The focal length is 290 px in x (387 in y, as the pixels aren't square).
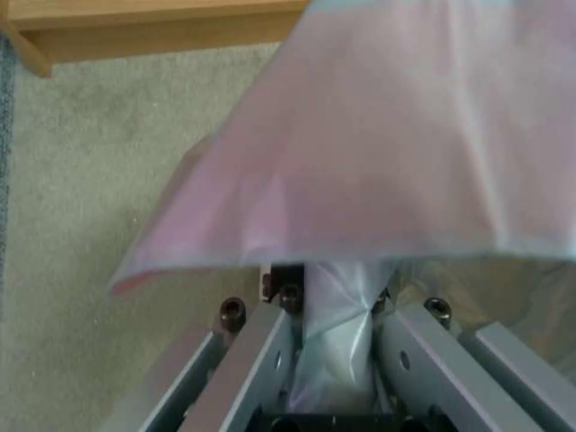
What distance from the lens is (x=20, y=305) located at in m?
0.318

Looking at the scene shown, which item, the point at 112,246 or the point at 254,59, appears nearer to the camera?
the point at 112,246

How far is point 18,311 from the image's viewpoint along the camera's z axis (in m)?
0.317

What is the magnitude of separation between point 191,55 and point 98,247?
0.733 ft

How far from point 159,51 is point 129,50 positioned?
37 millimetres

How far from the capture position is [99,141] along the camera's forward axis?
367 mm

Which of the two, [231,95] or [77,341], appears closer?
[77,341]

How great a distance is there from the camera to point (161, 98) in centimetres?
39.0

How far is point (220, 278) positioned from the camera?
355 mm

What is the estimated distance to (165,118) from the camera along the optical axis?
1.266ft

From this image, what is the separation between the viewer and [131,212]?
0.355 metres

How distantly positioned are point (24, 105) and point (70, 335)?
225mm

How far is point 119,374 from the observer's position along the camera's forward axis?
318 mm

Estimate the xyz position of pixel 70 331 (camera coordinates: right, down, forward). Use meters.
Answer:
(-0.238, 0.095, 0.320)

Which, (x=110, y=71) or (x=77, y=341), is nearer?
(x=77, y=341)

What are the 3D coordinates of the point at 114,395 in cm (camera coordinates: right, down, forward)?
(-18.6, 14.5, 31.3)

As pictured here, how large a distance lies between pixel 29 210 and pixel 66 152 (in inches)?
2.50

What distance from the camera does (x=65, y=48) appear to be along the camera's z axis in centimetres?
36.3

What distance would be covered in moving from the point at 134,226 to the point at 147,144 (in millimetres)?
81

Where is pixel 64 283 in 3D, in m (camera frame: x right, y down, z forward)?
(-0.251, 0.057, 0.328)

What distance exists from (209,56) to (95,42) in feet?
0.457
